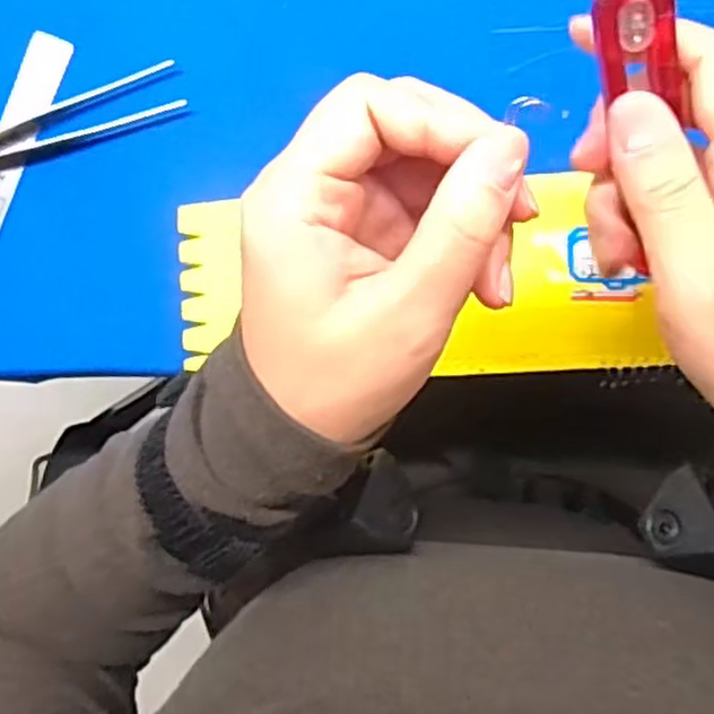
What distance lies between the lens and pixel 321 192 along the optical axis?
204mm

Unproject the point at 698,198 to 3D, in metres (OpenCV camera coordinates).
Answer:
(0.090, -0.043, 0.214)

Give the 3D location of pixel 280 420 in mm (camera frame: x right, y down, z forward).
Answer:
(-22, 17, 227)

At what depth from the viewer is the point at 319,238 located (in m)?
0.21

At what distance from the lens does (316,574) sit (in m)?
0.31

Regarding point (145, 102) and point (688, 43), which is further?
point (145, 102)

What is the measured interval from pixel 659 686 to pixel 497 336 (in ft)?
0.46

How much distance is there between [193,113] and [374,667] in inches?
9.68

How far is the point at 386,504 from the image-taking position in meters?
0.30

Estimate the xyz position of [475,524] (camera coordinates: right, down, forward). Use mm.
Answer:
(58, 82, 421)

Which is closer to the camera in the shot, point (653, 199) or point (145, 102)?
point (653, 199)

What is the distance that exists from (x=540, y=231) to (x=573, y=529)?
157mm

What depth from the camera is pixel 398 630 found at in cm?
27.8

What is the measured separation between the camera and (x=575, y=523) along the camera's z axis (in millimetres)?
424

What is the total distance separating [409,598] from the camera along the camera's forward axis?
0.29 m

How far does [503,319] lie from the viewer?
34.5cm

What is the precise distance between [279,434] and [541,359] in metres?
0.15

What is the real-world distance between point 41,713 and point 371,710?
11.9 centimetres

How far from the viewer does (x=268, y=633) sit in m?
0.28

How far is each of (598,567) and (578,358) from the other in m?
0.08
